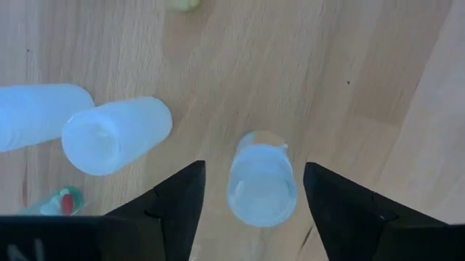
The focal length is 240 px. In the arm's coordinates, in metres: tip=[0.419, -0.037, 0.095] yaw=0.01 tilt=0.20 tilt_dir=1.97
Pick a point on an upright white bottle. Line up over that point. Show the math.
Upright white bottle: pixel (261, 184)
Spot straight below the gripper: (256, 173)
Error right in the picture: about 0.003 m
Error up in the picture: about -0.003 m
Picture right, in the arm's axes = (cos(yaw), sin(yaw)) = (cos(0.01), sin(0.01)) = (1.000, 0.010)
Picture up, in the arm's axes = (-sin(yaw), cos(yaw)) = (-0.010, 1.000)
Move = error right * picture right + error up * picture up = 0.003 * (1.000, 0.010) + (-0.003) * (-0.010, 1.000) = (0.003, -0.003) m
Goal = tip + move = (0.419, -0.037) + (0.003, -0.003) = (0.422, -0.040) m
Length of the move = sqrt(0.003^2 + (-0.003)^2) = 0.004 m
Lined up to begin with (within 0.02 m)? 0.004 < 0.02, so yes
